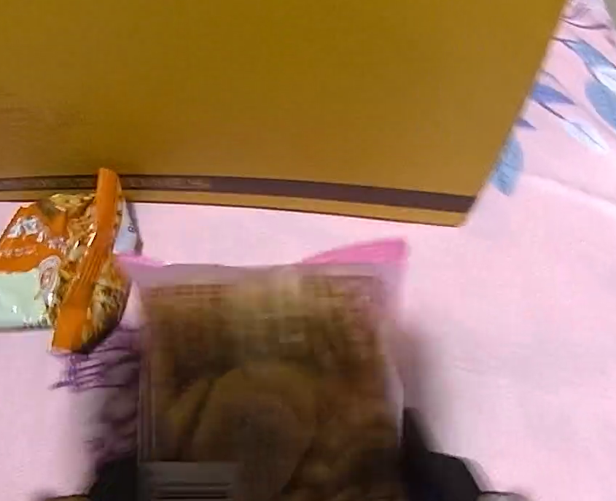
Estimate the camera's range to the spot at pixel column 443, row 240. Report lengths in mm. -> It's about 153 mm away.
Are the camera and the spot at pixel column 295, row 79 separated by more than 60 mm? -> yes
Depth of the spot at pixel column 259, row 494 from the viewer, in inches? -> Roughly 3.3 in from the viewpoint.
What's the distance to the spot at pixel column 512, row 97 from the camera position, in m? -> Around 0.103 m.
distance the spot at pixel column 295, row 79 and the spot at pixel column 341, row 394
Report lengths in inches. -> Roughly 3.0 in.
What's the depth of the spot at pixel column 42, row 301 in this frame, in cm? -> I'd say 12.3 cm.
